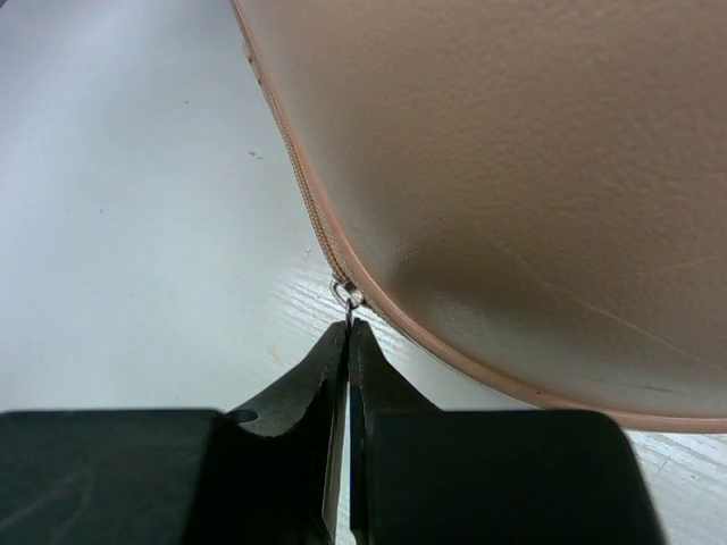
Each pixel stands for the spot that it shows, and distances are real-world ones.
Q1. Let me check the distance from pixel (110, 360) to pixel (33, 266).
A1. around 4.3 inches

Q2. please estimate depth for pixel (176, 274)
A2. around 11.2 inches

Q3. quick check: pixel (133, 332) or pixel (682, 519) closer to cam?
A3. pixel (682, 519)

Q4. Estimate the distance between the camera and pixel (433, 447).
A4. around 1.2 inches

Q5. Which lies at the greater depth: pixel (110, 360) or pixel (33, 266)?
A5. pixel (33, 266)

Q6. Depth to pixel (40, 355), please.
A6. around 11.3 inches

